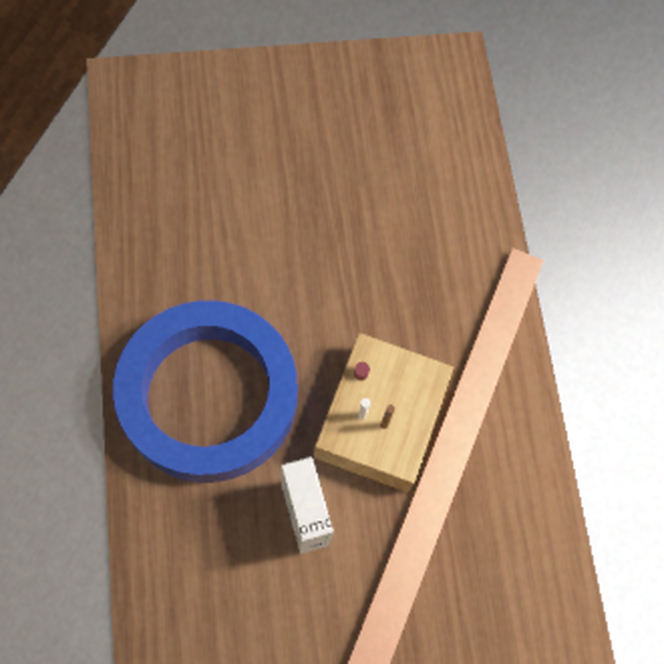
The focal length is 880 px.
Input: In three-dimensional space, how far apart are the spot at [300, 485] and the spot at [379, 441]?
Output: 2.5 inches
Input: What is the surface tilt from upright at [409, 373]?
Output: 90 degrees
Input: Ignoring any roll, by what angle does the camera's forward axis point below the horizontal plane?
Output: 69 degrees
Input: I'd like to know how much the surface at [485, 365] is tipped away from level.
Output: 0 degrees
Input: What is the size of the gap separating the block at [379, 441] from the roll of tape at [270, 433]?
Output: 0.8 inches
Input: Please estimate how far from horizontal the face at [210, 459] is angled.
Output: 0 degrees
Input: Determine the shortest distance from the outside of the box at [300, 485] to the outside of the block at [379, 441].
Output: 0.5 inches
